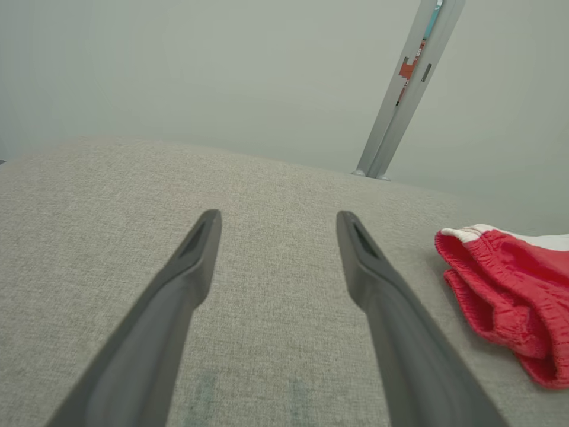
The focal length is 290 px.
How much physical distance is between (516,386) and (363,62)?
1.876 feet

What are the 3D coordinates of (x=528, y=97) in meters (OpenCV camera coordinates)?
(0.525, -0.249, 0.619)

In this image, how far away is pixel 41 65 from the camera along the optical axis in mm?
574

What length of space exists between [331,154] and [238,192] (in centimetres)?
44.8

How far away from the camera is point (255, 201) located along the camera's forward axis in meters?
0.290

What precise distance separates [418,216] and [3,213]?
0.402 metres

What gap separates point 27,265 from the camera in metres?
0.186

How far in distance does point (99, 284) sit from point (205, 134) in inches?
21.29

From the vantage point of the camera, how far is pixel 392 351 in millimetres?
67

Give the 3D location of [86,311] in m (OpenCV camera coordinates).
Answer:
(-0.121, 0.060, 0.170)

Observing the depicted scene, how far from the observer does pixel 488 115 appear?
0.643 meters

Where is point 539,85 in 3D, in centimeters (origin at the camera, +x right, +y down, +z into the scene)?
(53.9, -27.0, 60.5)

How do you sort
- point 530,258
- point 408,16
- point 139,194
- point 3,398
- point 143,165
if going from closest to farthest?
point 3,398
point 530,258
point 139,194
point 143,165
point 408,16

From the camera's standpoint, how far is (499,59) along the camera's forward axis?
576 mm

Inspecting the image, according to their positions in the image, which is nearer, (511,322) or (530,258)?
(511,322)

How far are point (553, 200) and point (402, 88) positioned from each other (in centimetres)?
54.2

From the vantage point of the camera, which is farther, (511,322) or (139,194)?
(139,194)

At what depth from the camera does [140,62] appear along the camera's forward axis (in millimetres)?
576

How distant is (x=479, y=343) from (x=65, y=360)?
26.3 centimetres

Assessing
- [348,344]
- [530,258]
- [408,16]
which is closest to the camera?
[348,344]

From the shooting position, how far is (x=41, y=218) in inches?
8.76

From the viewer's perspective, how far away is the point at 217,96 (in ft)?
2.025

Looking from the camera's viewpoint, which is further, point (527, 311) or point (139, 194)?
point (139, 194)
